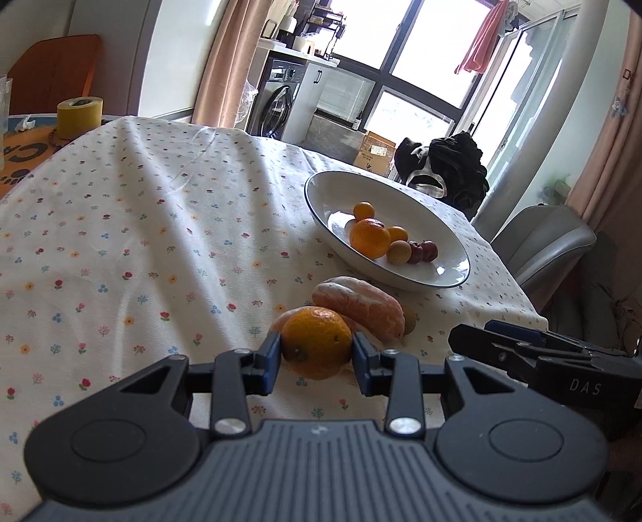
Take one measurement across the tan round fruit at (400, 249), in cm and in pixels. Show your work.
Actual span ≈ 2.6 cm
Endpoints: (394, 264), (404, 241)
Apparent span = √((404 - 394)² + (264 - 241)²) = 25 px
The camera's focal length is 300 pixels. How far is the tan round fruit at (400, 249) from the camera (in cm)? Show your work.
Depth = focal length · actual span / apparent span = 300 · 2.6 / 25 = 31.2 cm
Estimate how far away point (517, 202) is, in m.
1.116
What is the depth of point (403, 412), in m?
0.064
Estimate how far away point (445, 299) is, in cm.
30.6
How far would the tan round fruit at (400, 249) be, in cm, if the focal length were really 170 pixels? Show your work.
Depth = focal length · actual span / apparent span = 170 · 2.6 / 25 = 17.7 cm
